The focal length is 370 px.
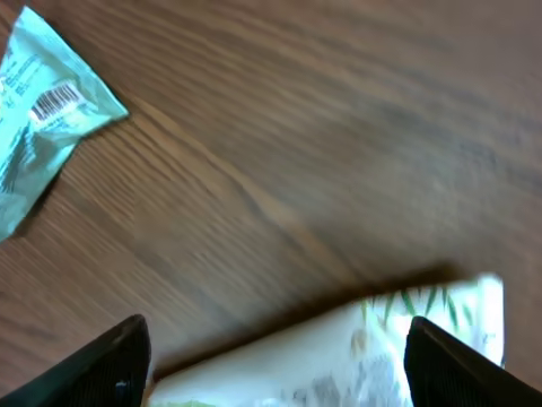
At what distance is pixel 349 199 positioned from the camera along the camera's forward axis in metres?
0.204

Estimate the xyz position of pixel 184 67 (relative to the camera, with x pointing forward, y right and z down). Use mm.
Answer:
(219, -52, -82)

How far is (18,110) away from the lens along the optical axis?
0.205 metres

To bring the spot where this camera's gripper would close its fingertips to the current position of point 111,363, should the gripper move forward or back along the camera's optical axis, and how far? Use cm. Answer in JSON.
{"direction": "back", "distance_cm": 2.0}

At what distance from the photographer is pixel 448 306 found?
0.180m

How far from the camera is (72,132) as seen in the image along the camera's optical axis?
214 mm

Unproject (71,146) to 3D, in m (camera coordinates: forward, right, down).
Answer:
(0.233, -0.127, -0.036)

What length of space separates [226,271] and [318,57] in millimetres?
135

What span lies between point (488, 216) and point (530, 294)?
46 millimetres

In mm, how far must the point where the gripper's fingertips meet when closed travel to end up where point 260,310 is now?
126

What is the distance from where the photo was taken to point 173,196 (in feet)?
0.737

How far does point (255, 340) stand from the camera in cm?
21.8

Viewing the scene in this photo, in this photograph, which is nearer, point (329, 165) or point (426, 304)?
point (426, 304)

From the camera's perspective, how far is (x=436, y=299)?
0.603 ft

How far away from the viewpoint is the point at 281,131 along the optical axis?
210 millimetres

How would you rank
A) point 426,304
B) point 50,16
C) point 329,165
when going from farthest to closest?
point 50,16, point 329,165, point 426,304

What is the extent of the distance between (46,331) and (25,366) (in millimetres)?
32

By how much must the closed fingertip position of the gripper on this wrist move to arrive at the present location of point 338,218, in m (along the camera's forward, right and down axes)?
(0.111, 0.037, -0.026)

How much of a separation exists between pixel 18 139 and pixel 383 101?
202 mm

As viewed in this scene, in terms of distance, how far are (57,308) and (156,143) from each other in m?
0.131

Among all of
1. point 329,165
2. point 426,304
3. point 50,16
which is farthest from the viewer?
point 50,16

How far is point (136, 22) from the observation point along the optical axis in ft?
0.734

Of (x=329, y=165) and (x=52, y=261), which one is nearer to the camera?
(x=329, y=165)

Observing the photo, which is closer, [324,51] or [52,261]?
[324,51]

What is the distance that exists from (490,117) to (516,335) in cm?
11.6

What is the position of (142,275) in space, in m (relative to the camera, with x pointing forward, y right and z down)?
(0.231, -0.081, 0.045)

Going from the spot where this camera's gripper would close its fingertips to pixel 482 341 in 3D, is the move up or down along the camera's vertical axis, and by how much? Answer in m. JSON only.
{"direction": "down", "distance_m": 0.033}
